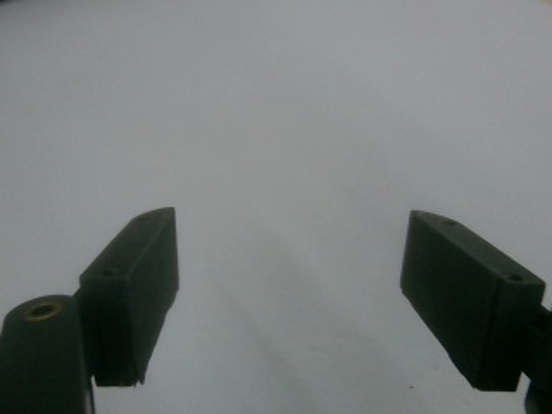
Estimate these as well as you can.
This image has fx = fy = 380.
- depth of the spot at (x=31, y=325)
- 2.4 in
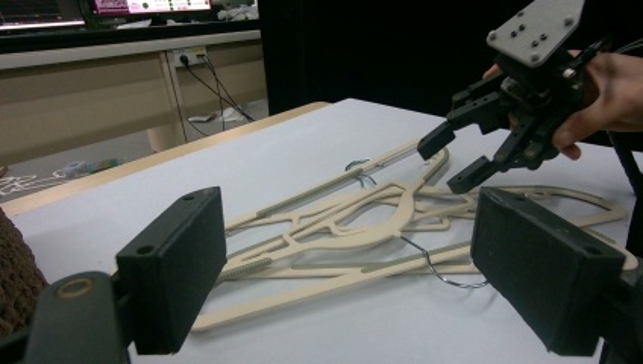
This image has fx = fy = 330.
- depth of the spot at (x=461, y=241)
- 11.9 in
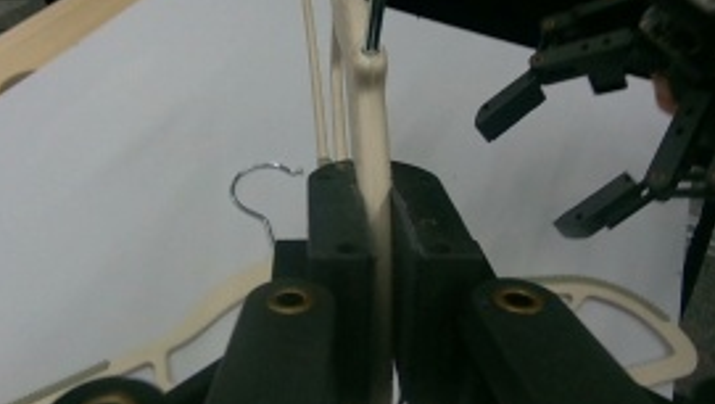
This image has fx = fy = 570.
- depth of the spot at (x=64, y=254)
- 13.5 in
